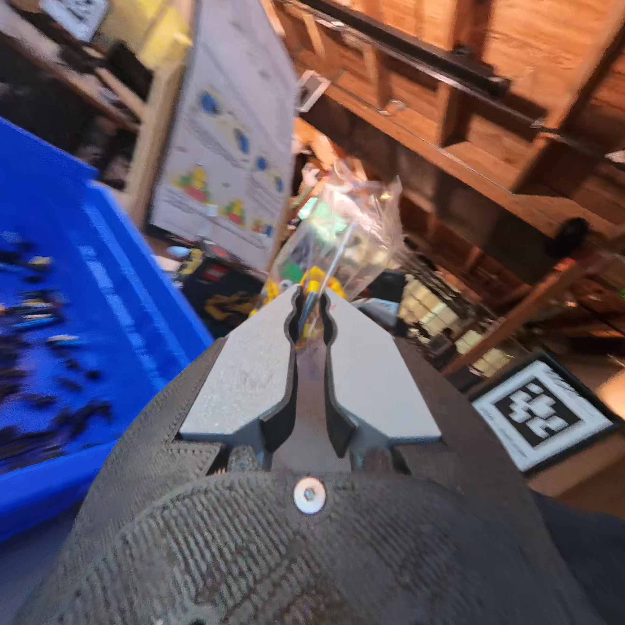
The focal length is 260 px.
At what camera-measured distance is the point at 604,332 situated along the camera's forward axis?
4414 millimetres

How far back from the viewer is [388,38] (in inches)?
115.24

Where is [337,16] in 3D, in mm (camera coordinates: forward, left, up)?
(3241, -312, 3659)

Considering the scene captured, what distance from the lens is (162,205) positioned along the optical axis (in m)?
0.329

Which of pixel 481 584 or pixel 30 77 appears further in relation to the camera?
pixel 30 77

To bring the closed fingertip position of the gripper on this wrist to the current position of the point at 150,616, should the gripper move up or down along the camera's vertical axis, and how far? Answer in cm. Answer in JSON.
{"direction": "down", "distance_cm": 5.8}

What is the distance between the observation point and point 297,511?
4.8 centimetres

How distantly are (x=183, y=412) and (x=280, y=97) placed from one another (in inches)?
24.93

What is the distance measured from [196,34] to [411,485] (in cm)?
47.3

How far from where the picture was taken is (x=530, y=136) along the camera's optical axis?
3076 mm

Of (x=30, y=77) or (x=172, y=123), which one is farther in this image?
(x=30, y=77)

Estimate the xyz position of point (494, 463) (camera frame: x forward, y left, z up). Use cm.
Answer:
(5.9, -4.1, -3.4)

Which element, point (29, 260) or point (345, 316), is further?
point (29, 260)

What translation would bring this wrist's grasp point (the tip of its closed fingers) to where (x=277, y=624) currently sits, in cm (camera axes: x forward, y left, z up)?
(-11.6, 0.5, -5.9)

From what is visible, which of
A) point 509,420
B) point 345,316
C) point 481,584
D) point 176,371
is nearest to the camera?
point 481,584

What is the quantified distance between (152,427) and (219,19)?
0.507 m

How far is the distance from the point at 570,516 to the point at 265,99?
2.526 feet

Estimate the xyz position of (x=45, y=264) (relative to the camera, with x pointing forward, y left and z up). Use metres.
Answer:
(0.259, 0.264, 0.047)

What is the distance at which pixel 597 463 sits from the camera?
4.293 metres

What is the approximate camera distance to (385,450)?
0.204 ft

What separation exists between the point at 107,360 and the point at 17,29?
5.739 ft

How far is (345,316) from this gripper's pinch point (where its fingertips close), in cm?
5.1

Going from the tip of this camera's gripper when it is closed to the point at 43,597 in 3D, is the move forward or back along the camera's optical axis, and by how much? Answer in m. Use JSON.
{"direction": "back", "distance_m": 0.111}

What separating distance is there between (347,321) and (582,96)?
375.3cm

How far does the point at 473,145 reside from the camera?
12.514 feet

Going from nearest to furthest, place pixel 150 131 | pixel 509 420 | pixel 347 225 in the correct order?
pixel 347 225 < pixel 150 131 < pixel 509 420

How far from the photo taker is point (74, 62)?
4.230 ft
